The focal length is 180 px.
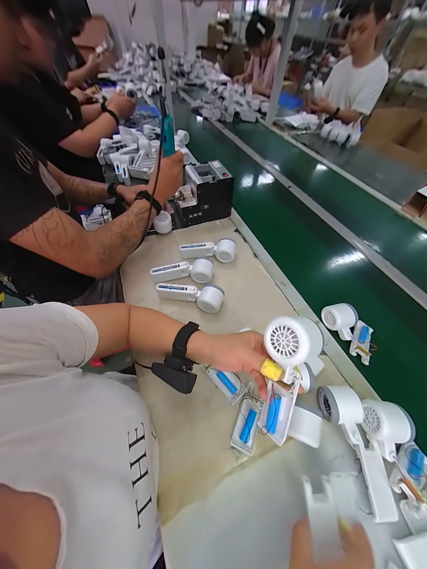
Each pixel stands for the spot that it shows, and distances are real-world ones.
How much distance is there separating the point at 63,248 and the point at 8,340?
26.4cm

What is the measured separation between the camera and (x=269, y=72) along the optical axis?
152.2cm

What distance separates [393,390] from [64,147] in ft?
4.747

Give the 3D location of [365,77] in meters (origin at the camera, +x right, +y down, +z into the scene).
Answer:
(0.914, -1.247, 1.113)

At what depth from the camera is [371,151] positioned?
50.16 inches

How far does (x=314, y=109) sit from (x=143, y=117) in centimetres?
111.3

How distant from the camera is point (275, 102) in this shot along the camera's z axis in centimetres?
112.0

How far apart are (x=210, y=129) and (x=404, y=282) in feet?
4.686

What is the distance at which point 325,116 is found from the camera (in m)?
1.267

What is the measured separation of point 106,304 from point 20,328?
144mm

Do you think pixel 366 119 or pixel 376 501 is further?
pixel 366 119

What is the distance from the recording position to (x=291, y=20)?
2.956ft

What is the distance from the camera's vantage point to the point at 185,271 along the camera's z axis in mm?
509

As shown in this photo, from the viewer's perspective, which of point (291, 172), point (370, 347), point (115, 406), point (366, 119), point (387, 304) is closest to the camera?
point (115, 406)

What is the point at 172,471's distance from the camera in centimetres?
30.7

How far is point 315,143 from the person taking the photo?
3.750ft

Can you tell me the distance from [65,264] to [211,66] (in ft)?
7.757

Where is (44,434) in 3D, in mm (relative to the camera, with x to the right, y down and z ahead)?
(-147, 130, 161)

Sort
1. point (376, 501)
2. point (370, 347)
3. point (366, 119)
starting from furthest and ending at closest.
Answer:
1. point (366, 119)
2. point (370, 347)
3. point (376, 501)

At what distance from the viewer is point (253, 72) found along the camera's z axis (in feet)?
5.078

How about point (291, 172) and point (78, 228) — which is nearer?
point (78, 228)

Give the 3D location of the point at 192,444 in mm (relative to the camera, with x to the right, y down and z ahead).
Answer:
(-38, 282, 326)
